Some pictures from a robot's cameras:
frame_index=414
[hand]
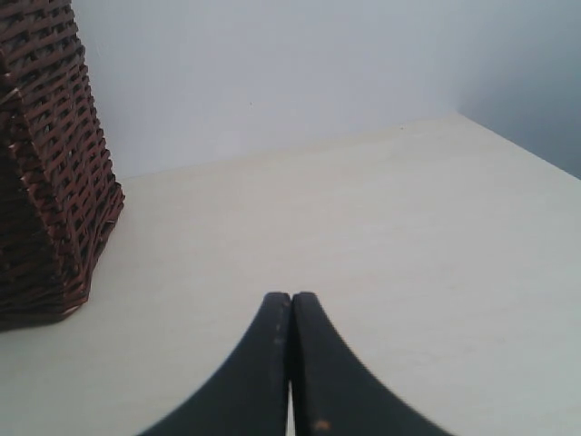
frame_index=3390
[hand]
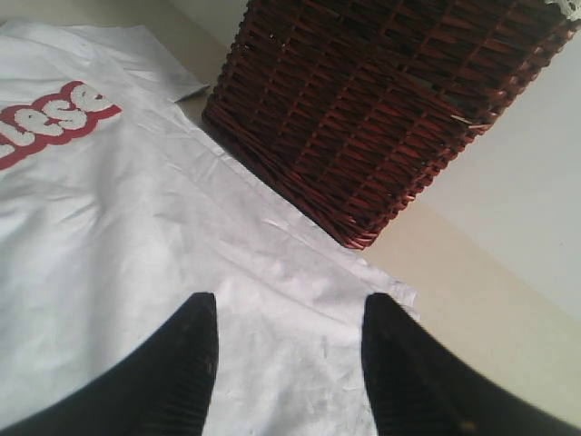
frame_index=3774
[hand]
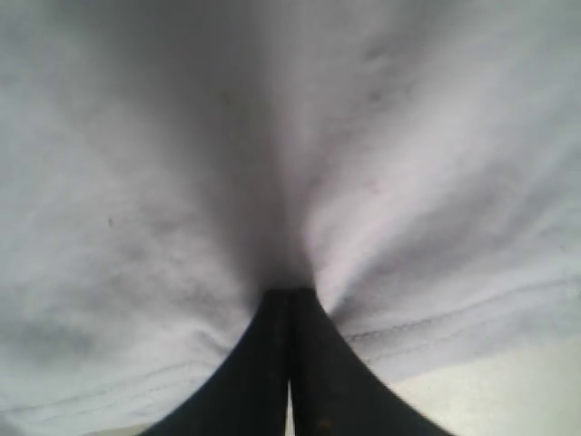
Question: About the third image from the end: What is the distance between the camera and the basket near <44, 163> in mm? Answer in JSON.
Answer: {"answer_mm": 357}

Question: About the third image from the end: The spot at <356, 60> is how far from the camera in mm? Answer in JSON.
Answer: {"answer_mm": 601}

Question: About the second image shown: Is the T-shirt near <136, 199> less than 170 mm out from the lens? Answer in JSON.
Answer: {"answer": false}

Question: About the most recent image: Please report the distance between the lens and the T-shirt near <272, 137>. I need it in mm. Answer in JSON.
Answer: {"answer_mm": 94}

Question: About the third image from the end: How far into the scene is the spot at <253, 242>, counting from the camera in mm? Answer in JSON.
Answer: {"answer_mm": 463}

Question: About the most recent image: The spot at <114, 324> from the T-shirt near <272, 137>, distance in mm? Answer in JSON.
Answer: {"answer_mm": 73}

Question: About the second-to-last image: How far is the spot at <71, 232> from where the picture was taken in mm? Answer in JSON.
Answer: {"answer_mm": 357}

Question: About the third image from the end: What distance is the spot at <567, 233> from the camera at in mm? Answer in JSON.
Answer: {"answer_mm": 415}

